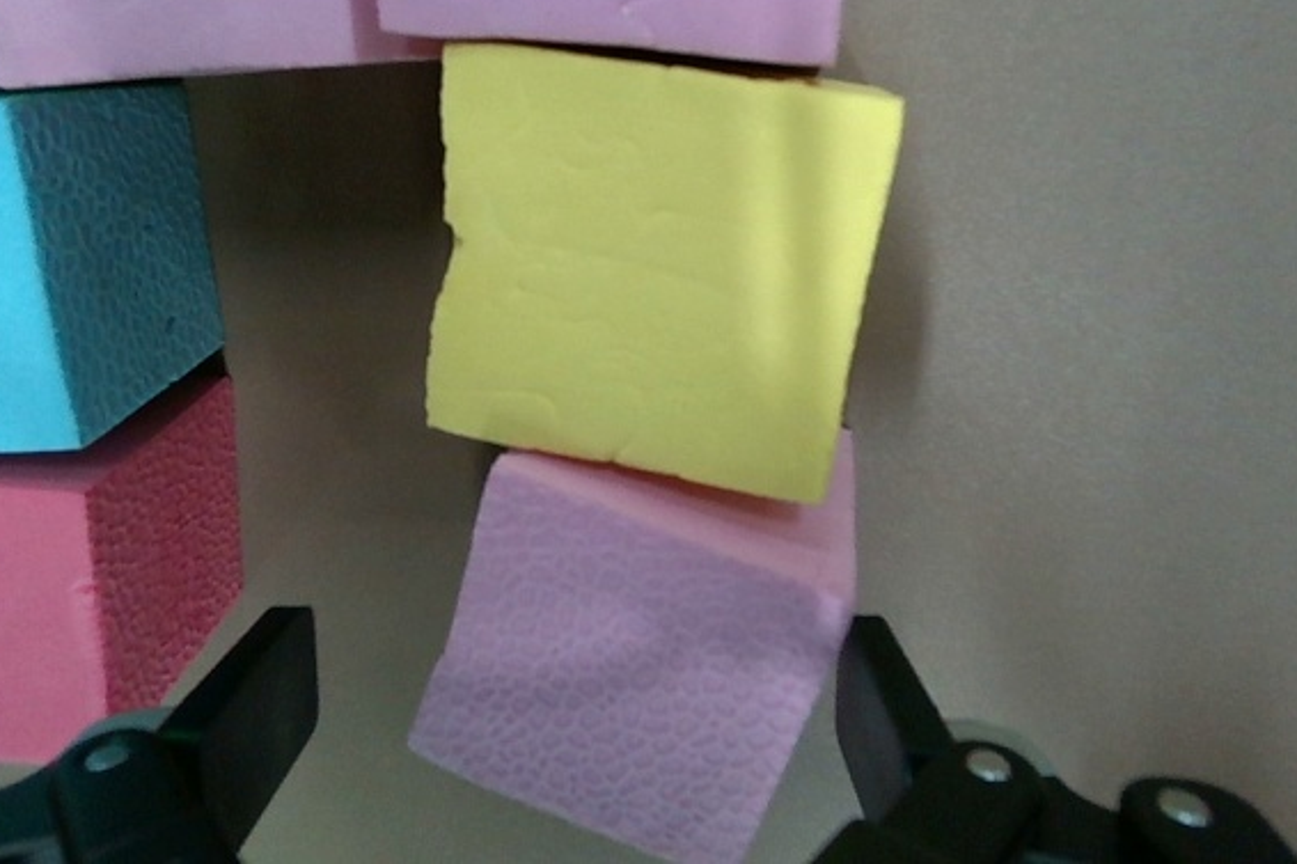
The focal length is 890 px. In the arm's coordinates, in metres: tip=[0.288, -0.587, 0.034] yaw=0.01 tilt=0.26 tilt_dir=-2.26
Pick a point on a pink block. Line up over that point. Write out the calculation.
Pink block: pixel (635, 658)
Spot straight below the gripper: (579, 659)
Error right in the image: about 0.014 m
Error up in the image: about 0.017 m
Image right, in the arm's axes = (cos(yaw), sin(yaw)) = (cos(0.01), sin(0.01)) = (1.000, 0.010)
Image up, in the arm's axes = (-sin(yaw), cos(yaw)) = (-0.010, 1.000)
Move = error right * image right + error up * image up = 0.014 * (1.000, 0.010) + 0.017 * (-0.010, 1.000) = (0.014, 0.017) m
Target = tip + move = (0.288, -0.587) + (0.014, 0.017) = (0.302, -0.570) m
Distance to move = sqrt(0.014^2 + 0.017^2) = 0.022 m
Lined up before the move (within 0.02 m)? 0.022 >= 0.02, so no
